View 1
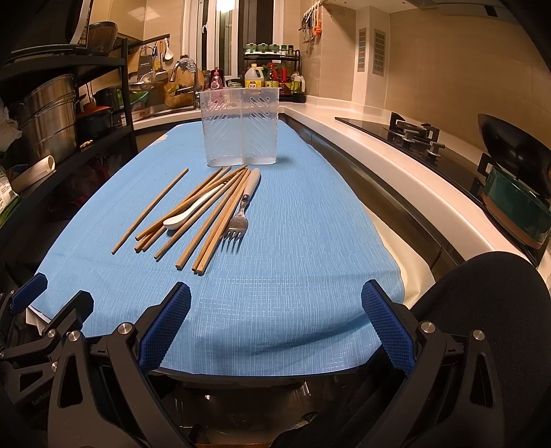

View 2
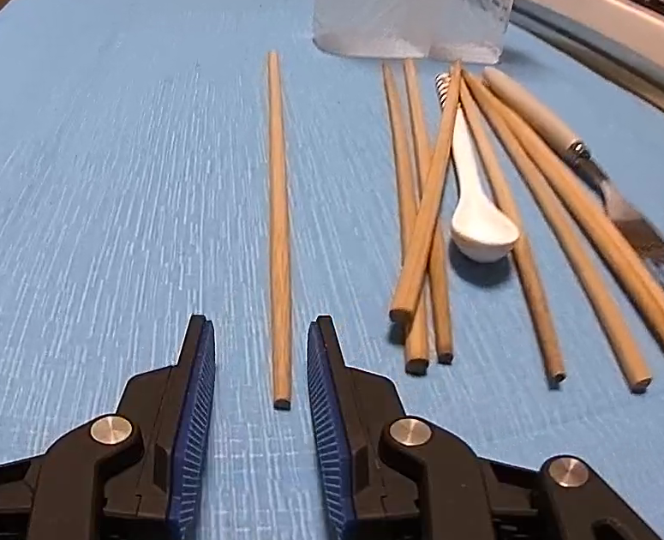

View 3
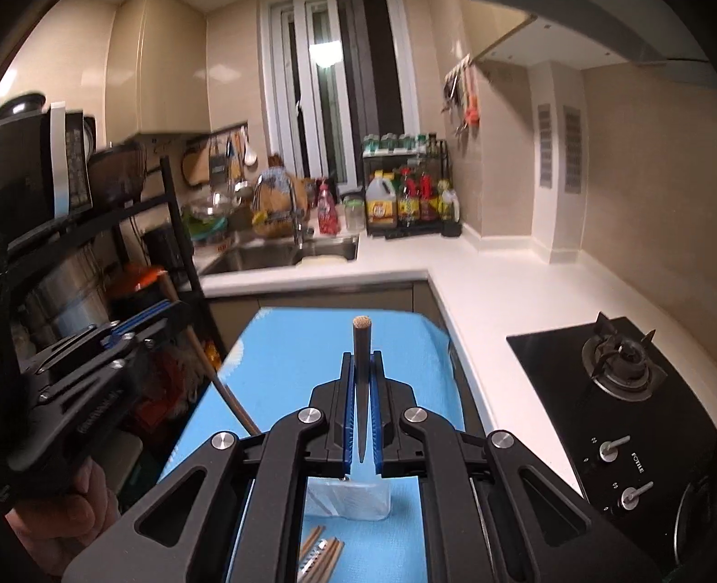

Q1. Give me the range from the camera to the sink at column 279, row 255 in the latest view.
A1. The depth of the sink at column 279, row 255 in the latest view is 1296mm.

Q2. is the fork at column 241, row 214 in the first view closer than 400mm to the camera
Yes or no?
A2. yes

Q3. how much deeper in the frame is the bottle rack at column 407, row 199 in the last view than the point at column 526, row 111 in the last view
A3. The additional distance from the camera to the bottle rack at column 407, row 199 in the last view, beyond the point at column 526, row 111 in the last view, is 482mm.

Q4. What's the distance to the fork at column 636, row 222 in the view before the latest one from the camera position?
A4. The fork at column 636, row 222 in the view before the latest one is at a depth of 200mm.

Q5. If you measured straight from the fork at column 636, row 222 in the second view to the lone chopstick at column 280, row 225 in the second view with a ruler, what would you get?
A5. The fork at column 636, row 222 in the second view and the lone chopstick at column 280, row 225 in the second view are 152mm apart.

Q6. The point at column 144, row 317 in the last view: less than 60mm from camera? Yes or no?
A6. no

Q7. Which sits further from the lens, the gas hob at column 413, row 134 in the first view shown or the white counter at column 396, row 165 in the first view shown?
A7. Checking the white counter at column 396, row 165 in the first view shown against the gas hob at column 413, row 134 in the first view shown, the farther from the camera turns out to be the gas hob.

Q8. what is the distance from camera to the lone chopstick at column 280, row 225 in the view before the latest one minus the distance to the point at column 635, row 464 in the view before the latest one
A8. With the point at column 635, row 464 in the view before the latest one set to zero depth, the lone chopstick at column 280, row 225 in the view before the latest one sits at 59mm.

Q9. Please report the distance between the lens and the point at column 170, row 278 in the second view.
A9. The photo places the point at column 170, row 278 in the second view at a depth of 151mm.

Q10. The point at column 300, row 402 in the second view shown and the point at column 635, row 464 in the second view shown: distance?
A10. The distance of the point at column 300, row 402 in the second view shown from the point at column 635, row 464 in the second view shown is about 91mm.

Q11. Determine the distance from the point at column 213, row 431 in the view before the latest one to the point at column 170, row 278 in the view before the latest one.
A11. The straight-line distance between the point at column 213, row 431 in the view before the latest one and the point at column 170, row 278 in the view before the latest one is 55mm.

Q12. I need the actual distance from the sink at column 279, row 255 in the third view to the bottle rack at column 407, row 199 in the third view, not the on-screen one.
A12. Measured point to point, the sink at column 279, row 255 in the third view and the bottle rack at column 407, row 199 in the third view are 646mm apart.

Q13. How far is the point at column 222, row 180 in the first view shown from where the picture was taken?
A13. Along the camera's viewing axis, the point at column 222, row 180 in the first view shown is 331mm out.

